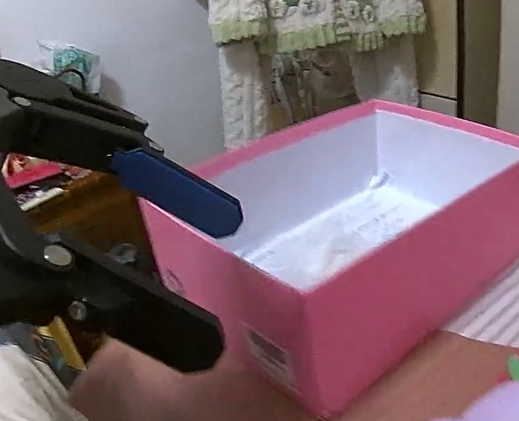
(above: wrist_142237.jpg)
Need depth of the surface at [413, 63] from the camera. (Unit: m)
1.350 meters
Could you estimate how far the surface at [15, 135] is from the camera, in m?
0.155 meters
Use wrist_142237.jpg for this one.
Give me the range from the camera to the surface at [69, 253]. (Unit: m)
0.107 meters
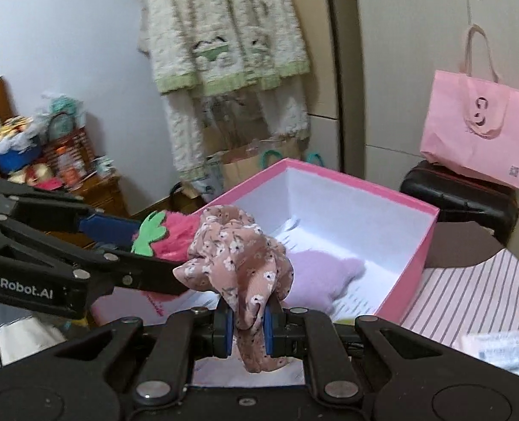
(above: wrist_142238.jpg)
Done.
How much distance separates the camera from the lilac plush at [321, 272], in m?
0.331 meters
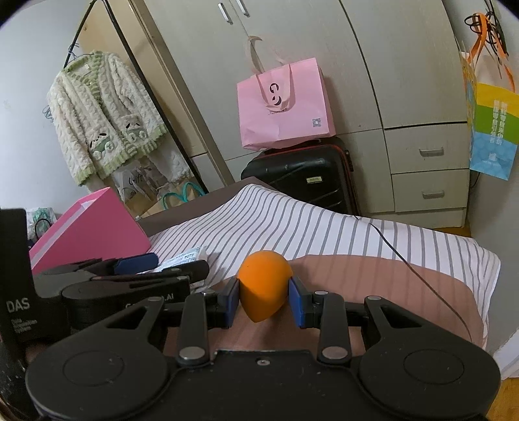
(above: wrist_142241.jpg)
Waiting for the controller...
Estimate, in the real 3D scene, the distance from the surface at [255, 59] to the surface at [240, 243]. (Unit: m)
0.754 meters
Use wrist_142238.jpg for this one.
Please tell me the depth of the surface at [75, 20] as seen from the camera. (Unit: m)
1.042 meters
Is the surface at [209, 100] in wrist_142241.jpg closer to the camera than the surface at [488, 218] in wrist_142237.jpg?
No
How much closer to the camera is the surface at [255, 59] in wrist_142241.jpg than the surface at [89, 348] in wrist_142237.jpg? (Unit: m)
0.631 meters
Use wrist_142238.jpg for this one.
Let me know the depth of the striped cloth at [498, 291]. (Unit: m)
0.306 meters
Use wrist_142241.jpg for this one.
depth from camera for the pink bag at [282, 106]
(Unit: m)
0.686 meters
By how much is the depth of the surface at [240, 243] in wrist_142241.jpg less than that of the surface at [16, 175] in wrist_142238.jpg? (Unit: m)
0.711 meters
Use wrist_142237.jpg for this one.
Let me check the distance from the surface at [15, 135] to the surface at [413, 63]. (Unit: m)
1.358 meters
